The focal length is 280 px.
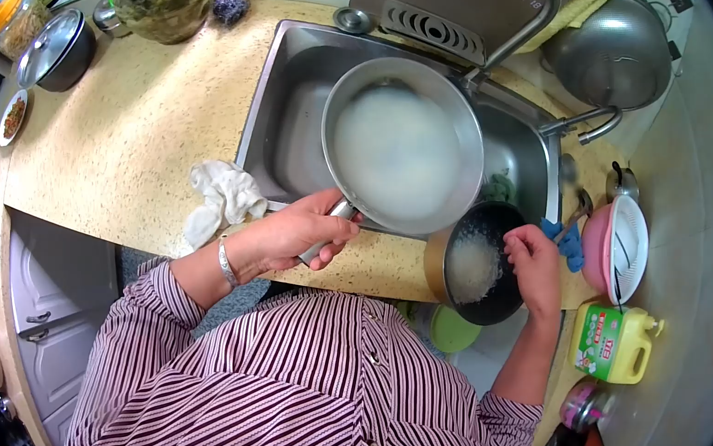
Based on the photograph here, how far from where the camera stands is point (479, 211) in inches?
20.15

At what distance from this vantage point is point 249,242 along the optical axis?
0.931 ft

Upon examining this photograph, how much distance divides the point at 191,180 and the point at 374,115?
31.1 cm

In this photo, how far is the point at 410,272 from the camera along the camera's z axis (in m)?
0.502

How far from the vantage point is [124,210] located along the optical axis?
0.395 meters

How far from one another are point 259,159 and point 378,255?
26.8cm

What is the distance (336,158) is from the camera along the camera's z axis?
0.367 meters

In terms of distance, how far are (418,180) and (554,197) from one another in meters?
0.478

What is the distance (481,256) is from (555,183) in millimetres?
348

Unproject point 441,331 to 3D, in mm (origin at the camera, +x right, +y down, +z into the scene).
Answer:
(325, 402, 978)

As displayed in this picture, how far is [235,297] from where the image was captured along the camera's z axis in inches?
45.69

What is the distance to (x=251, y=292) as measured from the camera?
1.164 metres

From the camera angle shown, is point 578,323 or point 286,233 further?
point 578,323

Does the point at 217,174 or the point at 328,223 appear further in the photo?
the point at 217,174

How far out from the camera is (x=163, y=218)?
0.416 meters

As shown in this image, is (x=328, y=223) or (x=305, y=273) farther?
(x=305, y=273)

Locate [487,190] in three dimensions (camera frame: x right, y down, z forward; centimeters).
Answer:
(36.9, -9.2, 73.8)

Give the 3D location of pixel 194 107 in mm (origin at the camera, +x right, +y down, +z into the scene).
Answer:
(-293, -214, 429)

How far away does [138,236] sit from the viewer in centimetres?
40.2

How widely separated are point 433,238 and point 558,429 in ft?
3.020

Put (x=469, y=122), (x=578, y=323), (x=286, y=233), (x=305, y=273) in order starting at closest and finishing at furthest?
(x=286, y=233) < (x=469, y=122) < (x=305, y=273) < (x=578, y=323)

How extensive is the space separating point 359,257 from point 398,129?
220mm

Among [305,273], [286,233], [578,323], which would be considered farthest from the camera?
[578,323]
